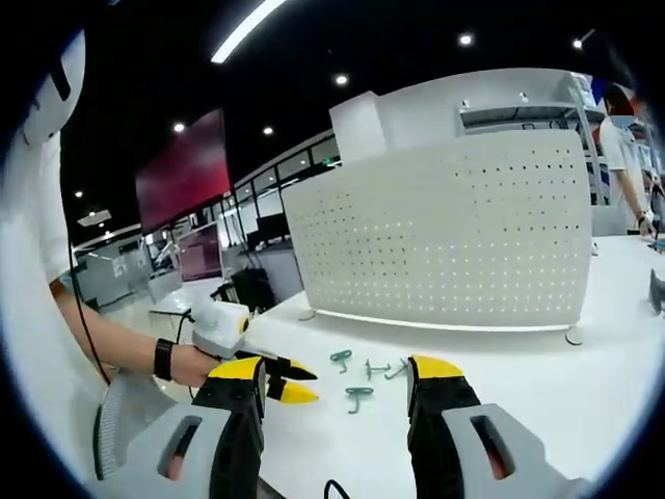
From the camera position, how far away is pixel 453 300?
388 millimetres

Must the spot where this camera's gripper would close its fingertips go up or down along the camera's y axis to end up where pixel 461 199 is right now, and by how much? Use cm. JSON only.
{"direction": "up", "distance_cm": 15.6}

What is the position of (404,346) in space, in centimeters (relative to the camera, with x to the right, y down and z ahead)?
(13.7, 17.9, 39.8)

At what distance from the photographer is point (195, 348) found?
23.4 centimetres

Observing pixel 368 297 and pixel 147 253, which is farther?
pixel 147 253

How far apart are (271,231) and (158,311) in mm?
2449

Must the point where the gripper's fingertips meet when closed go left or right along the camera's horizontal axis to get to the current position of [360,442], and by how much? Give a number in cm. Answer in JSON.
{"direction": "right", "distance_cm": 2.0}

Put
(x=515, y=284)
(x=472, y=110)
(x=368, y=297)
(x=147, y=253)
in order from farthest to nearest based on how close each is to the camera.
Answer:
(x=147, y=253)
(x=472, y=110)
(x=368, y=297)
(x=515, y=284)

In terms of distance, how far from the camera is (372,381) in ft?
1.08

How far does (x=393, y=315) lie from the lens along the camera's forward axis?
485 millimetres

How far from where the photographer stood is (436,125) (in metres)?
2.15

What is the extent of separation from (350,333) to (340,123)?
2.97 metres

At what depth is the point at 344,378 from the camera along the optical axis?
347 millimetres

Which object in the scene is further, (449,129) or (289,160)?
(289,160)

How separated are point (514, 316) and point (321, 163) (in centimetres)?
404.5

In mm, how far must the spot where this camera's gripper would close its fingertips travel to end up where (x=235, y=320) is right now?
186

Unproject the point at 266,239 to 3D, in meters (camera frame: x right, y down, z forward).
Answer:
(-0.972, -0.244, 2.969)

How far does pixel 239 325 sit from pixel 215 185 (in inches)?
23.16

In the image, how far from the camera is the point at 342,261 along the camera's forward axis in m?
0.53

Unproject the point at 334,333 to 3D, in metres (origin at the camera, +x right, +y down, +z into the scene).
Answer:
(-0.005, 0.186, 0.515)

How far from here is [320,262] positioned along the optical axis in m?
0.57

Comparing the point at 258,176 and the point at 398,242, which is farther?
the point at 258,176

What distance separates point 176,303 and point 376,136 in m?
2.69

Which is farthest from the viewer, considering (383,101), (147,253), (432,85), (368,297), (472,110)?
(147,253)

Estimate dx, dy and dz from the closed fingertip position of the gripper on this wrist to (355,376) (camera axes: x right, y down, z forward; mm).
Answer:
(24, 157, 219)

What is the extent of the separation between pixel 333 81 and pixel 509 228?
3177 millimetres

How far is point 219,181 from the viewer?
0.64m
